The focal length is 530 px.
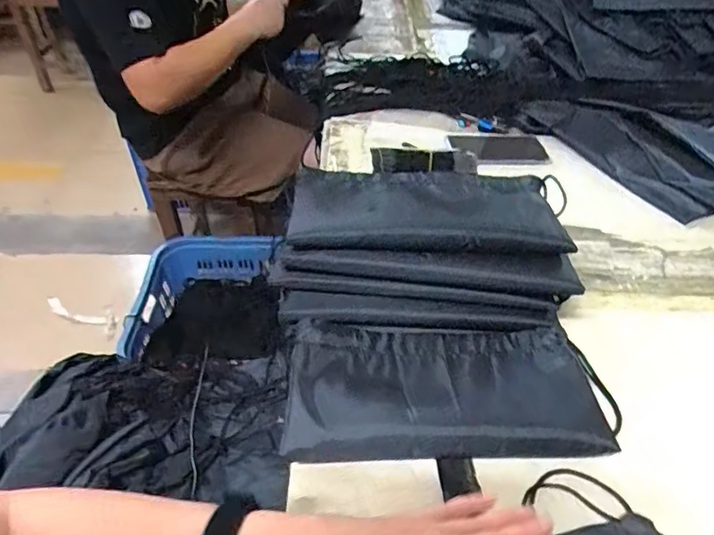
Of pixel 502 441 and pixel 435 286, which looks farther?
pixel 435 286

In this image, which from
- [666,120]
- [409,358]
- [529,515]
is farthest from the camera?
[666,120]

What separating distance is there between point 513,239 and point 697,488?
25.9cm

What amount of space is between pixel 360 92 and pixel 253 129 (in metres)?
0.277

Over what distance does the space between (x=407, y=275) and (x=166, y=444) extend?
0.533 m

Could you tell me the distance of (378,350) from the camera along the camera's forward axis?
48.3 cm

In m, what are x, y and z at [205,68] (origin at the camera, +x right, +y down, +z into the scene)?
(-0.252, -0.333, 0.885)

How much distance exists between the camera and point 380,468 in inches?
17.54

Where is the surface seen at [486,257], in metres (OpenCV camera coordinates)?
(0.124, -0.010, 0.514)

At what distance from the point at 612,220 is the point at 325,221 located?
42.6 cm

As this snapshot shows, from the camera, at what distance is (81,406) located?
79.0 cm

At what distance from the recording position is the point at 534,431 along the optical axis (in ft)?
1.437

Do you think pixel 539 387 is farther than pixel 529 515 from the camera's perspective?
Yes

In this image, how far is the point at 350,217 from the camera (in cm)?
52.0

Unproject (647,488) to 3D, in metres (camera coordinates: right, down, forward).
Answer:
(0.240, 0.183, 0.443)

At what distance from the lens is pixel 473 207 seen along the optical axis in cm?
53.1

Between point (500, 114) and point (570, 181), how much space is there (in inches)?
8.40

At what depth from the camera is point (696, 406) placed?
50.4 centimetres

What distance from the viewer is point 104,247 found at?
167.5 cm

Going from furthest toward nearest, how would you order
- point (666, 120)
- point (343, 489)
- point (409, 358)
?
point (666, 120) → point (409, 358) → point (343, 489)

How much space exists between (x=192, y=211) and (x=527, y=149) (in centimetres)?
112.6

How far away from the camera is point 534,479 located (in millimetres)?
443

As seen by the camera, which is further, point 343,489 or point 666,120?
point 666,120
